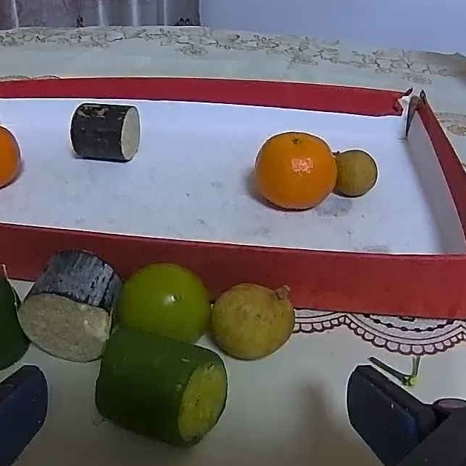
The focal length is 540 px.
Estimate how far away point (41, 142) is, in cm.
35.5
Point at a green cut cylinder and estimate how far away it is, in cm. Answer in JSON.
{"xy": [160, 386], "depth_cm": 15.5}
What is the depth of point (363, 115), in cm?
35.1
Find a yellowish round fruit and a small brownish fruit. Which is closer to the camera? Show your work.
Yellowish round fruit: pixel (252, 321), depth ≈ 18.8 cm
Small brownish fruit: pixel (355, 173), depth ≈ 28.1 cm
Depths: 18.8 < 28.1
Closer: yellowish round fruit
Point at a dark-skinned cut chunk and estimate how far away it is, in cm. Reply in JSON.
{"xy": [74, 305], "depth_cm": 18.3}
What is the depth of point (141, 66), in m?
0.510
